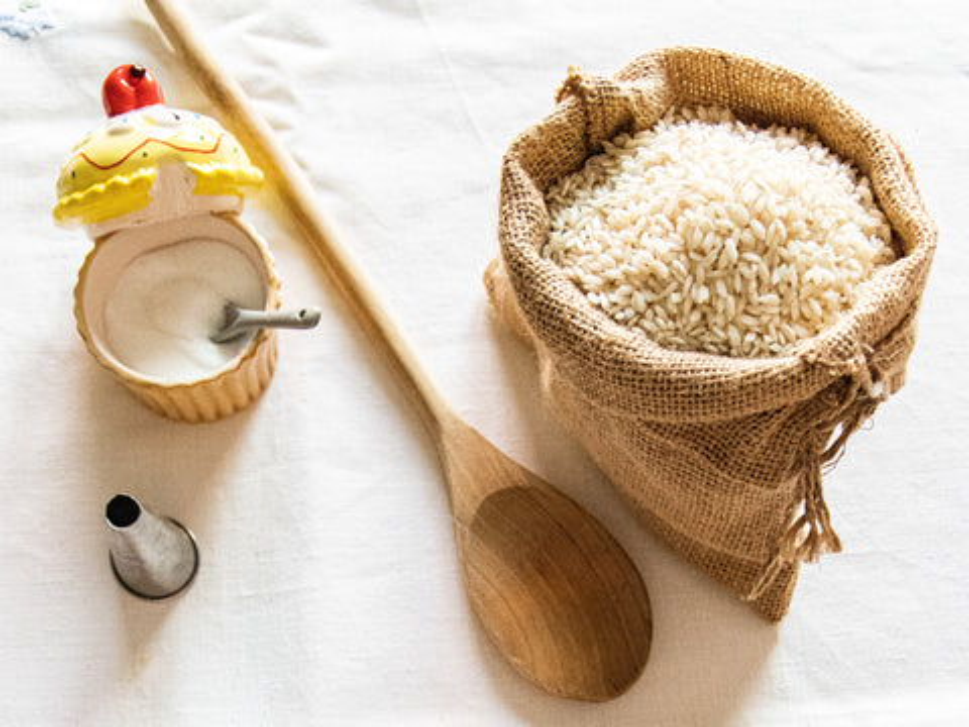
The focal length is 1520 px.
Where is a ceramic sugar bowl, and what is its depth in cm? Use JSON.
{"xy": [168, 255], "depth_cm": 57.8}
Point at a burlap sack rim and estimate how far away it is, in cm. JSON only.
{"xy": [685, 366], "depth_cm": 47.6}
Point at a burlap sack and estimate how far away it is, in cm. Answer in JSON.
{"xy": [707, 404], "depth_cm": 47.5}
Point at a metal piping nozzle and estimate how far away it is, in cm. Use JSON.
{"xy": [148, 550], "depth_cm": 53.7}
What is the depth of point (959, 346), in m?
0.600
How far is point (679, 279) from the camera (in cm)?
49.5
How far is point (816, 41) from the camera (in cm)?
67.1
